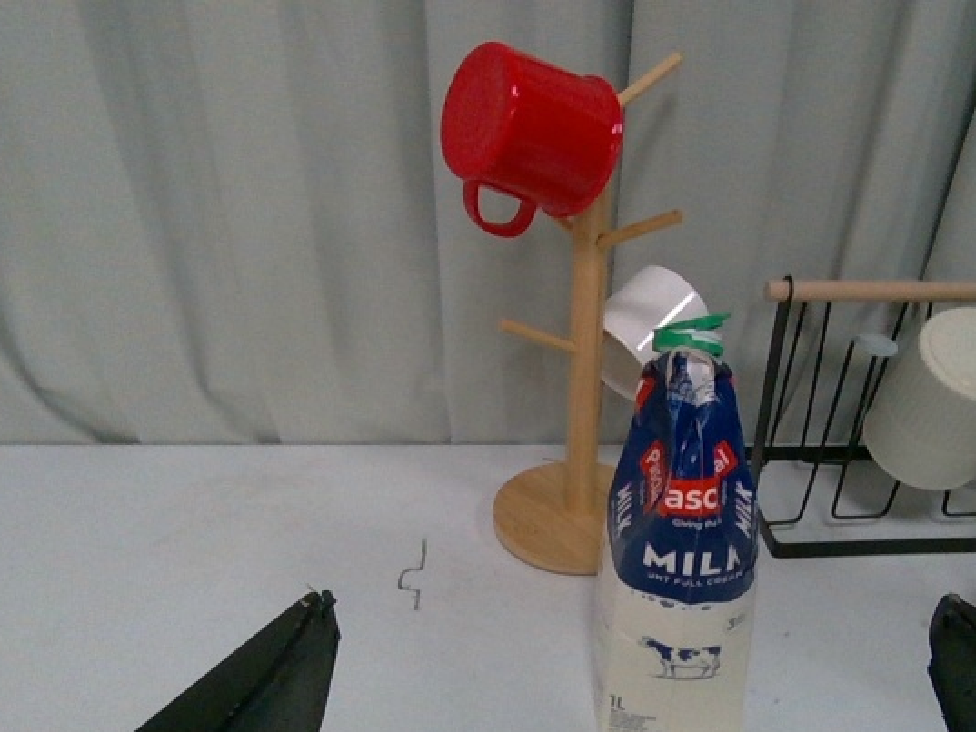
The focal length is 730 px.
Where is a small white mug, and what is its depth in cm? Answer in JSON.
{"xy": [657, 298], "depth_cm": 47.0}
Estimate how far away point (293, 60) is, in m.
0.433
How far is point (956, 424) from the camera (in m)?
0.425
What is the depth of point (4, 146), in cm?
46.0
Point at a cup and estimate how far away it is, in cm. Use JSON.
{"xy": [531, 131], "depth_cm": 33.8}
